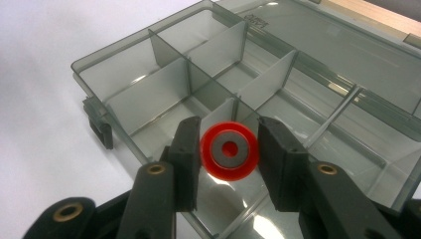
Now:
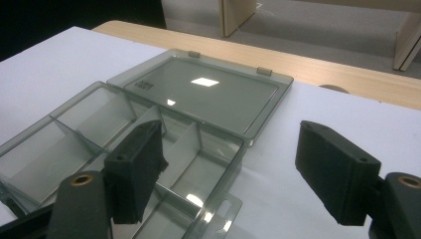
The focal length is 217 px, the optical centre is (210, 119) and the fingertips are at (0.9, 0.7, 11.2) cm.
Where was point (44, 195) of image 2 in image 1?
[133, 128]
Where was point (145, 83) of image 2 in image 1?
[257, 18]
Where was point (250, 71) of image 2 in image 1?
[392, 36]
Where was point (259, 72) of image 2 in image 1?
[408, 40]
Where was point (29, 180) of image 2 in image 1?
[126, 106]
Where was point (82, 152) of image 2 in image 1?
[182, 86]
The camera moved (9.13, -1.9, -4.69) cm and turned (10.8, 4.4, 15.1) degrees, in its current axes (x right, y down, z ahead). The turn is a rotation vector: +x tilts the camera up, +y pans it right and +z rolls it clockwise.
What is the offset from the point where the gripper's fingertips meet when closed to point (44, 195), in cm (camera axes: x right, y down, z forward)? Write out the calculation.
Match in image 1: (133, 128)
Lens distortion: small
Without the rotation = (133, 128) rotated by (-10.8, -4.4, -15.1) degrees = (122, 194)
Parallax in x = 122 − 44 = 78 px
Pixels from centre = 122 − 210 = -88 px
Depth = (focal length × move right − pixels from centre × move ahead) / parallax = (217 × 9.13 − (-88) × (-4.69)) / 78 = (1981.21 − 412.72) / 78 = 1568.49 / 78 = 20.1 cm
Right of the camera ≈ -15.6 cm
Down from the camera ≈ 7.1 cm
From the fingertips = (right, down, depth) − fingertips = (-15.6, 7.1, 20.1) − (0.9, 0.7, 11.2) = (-16.5, 6.4, 8.9) cm
Between the fingers? no
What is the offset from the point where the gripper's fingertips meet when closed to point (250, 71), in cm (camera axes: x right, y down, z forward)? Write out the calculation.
Match in image 1: (392, 36)
Lens distortion: small
Without the rotation = (392, 36) rotated by (-10.8, -4.4, -15.1) degrees = (336, 46)
Parallax in x = 336 − 250 = 86 px
Pixels from centre = 336 − 210 = 126 px
Depth = (focal length × move right − pixels from centre × move ahead) / parallax = (217 × 9.13 − 126 × (-4.69)) / 86 = (1981.21 − (-590.94)) / 86 = 2572.15 / 86 = 29.9 cm
Right of the camera = (x − centre x) × depth / focal length = (250 − 210) × 29.9 / 217 = 5.5 cm
Down from the camera = (y − centre y) × depth / focal length = (71 − 119) × 29.9 / 217 = -6.6 cm
From the fingertips = (right, down, depth) − fingertips = (5.5, -6.6, 29.9) − (0.9, 0.7, 11.2) = (4.6, -7.3, 18.7) cm
Between the fingers? no
